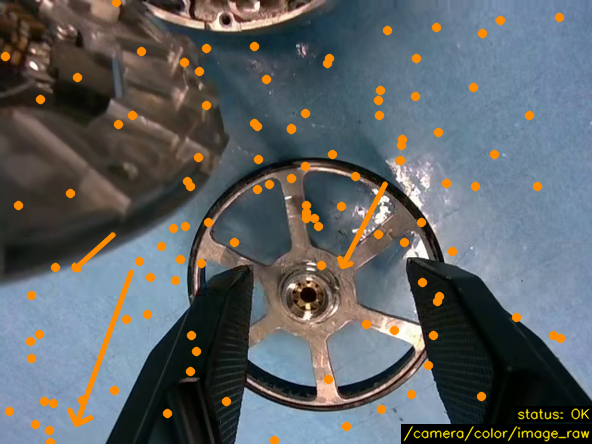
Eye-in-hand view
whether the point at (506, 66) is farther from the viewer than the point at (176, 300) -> No.
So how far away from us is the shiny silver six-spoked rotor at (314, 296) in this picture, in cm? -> 11.0
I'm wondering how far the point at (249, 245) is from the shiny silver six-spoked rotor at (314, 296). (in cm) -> 3.9
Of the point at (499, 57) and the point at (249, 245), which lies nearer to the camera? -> point at (499, 57)
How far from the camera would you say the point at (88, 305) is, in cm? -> 15.7
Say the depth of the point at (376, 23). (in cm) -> 10.6
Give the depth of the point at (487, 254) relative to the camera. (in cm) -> 13.7
